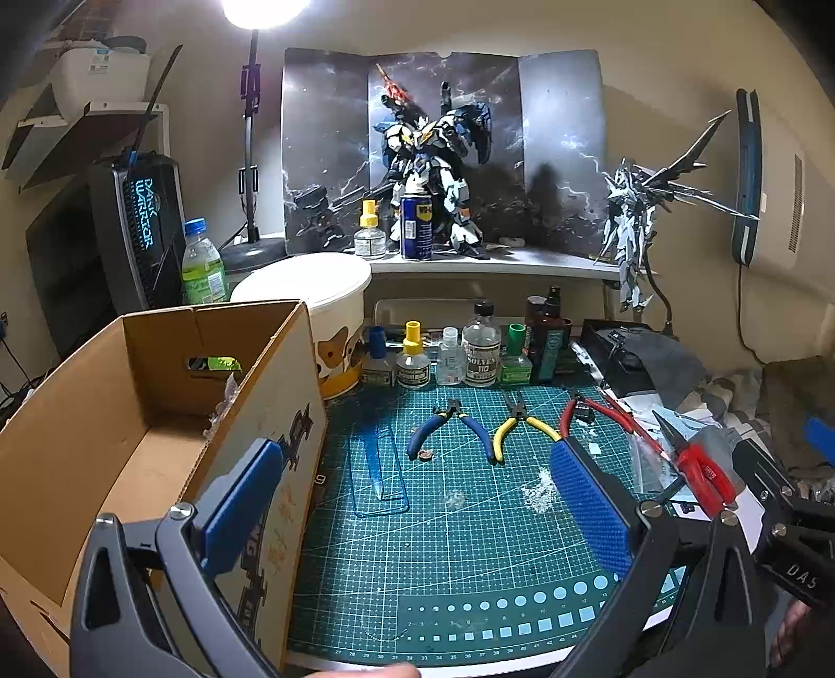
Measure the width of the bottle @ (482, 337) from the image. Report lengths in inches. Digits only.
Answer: 1.9
